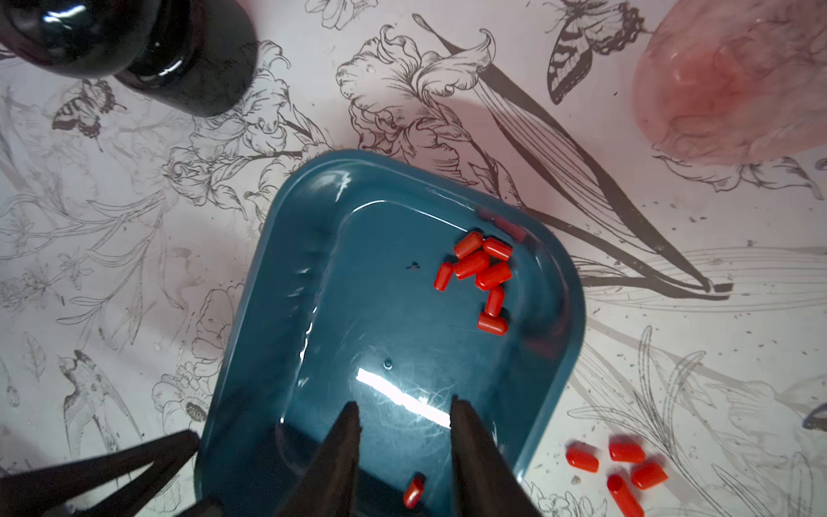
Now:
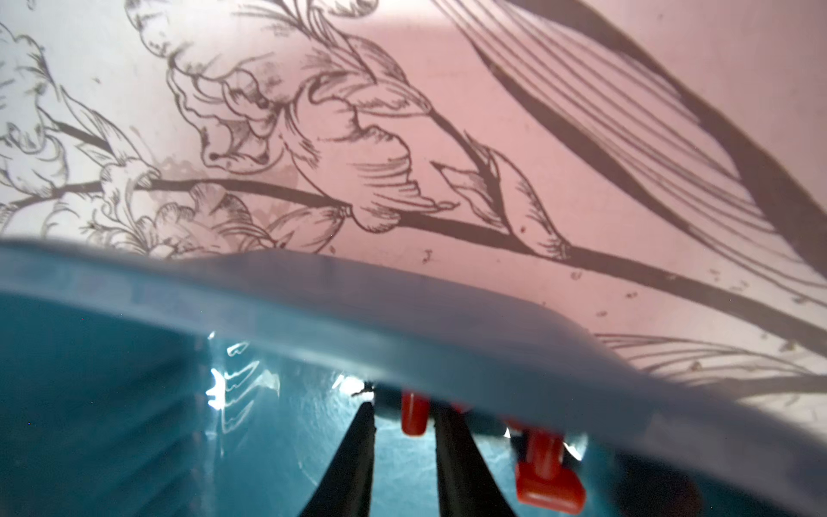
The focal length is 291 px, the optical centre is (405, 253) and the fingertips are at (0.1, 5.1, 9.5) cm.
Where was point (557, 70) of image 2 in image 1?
[527, 131]
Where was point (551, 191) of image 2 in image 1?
[519, 182]
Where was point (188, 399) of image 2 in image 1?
[325, 254]
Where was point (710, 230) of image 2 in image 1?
[586, 206]
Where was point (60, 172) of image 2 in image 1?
[281, 144]
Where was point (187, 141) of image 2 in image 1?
[352, 138]
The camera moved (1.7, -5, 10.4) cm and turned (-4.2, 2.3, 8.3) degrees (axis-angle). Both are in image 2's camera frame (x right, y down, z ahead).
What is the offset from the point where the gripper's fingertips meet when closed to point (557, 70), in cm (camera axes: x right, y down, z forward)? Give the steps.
Same point in image 1: (527, 131)
Lens distortion: small
With the camera's turn undone = (527, 131) rotated by (4.2, -2.3, -8.3) degrees = (497, 91)
Disparity in x = 497 − 557 = -60 px
Pixels from centre = 497 − 405 = 92 px
Depth = (focal length × move right − pixels from centre × move ahead) / disparity = (291 × 1.7 − 92 × 10.4) / (-60) = (494.7 − 956.8) / (-60) = -462.1 / (-60) = 7.7 cm
Right of the camera ≈ 4.0 cm
Down from the camera ≈ -4.5 cm
Offset = (right, down, depth) − fingertips = (4.0, -4.5, 7.7) − (0.1, 5.1, 9.5) = (3.9, -9.6, -1.8) cm
Would the fingertips close on that exact spot? no
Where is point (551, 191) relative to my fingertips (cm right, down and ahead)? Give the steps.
Same point in image 1: (519, 182)
Lens distortion: small
With the camera's turn undone = (519, 182) rotated by (4.2, -2.3, -8.3) degrees = (495, 145)
Disparity in x = 495 − 551 = -56 px
Pixels from centre = 495 − 405 = 90 px
Depth = (focal length × move right − pixels from centre × move ahead) / disparity = (291 × 1.7 − 90 × 10.4) / (-56) = (494.7 − 936) / (-56) = -441.3 / (-56) = 7.9 cm
Right of the camera ≈ 3.9 cm
Down from the camera ≈ -1.5 cm
Offset = (right, down, depth) − fingertips = (3.9, -1.5, 7.9) − (0.1, 5.1, 9.5) = (3.8, -6.6, -1.6) cm
Would the fingertips close on that exact spot? no
